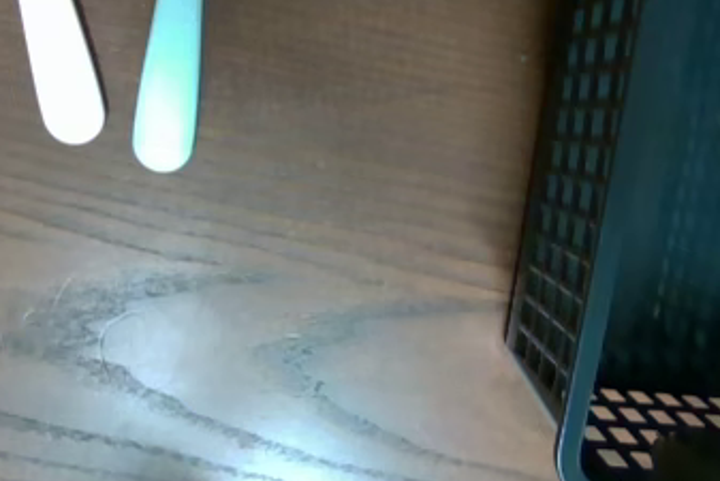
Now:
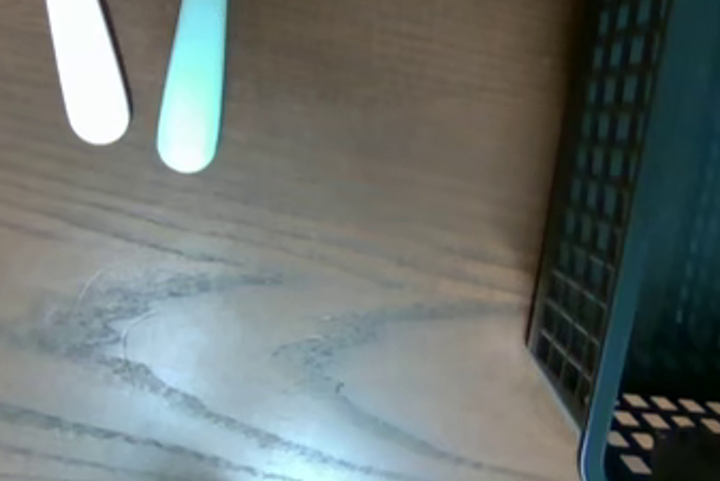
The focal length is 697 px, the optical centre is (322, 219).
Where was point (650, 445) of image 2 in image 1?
[629, 440]
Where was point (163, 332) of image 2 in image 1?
[141, 333]
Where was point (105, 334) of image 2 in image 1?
[83, 335]
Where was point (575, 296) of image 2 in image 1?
[552, 292]
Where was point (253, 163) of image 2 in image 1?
[230, 162]
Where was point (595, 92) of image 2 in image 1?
[570, 89]
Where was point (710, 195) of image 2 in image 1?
[685, 191]
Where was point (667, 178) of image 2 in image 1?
[642, 174]
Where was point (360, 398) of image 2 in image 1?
[339, 396]
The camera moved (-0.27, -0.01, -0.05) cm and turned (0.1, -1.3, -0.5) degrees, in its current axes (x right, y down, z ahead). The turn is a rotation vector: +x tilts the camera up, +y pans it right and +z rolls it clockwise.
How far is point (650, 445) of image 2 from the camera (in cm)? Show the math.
Same point in image 1: (629, 440)
Lens distortion: small
Without the rotation = (629, 440) rotated by (-0.1, 1.3, 0.5) degrees = (646, 446)
Parallax in x = 646 − 650 = -4 px, too small to triangulate
Estimated depth ≈ 24.0 cm
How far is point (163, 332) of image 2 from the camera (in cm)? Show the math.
Same point in image 1: (141, 333)
Lens distortion: small
Without the rotation = (141, 333) rotated by (-0.1, 1.3, 0.5) degrees = (157, 332)
Parallax in x = 157 − 163 = -6 px, too small to triangulate
Estimated depth ≈ 27.6 cm
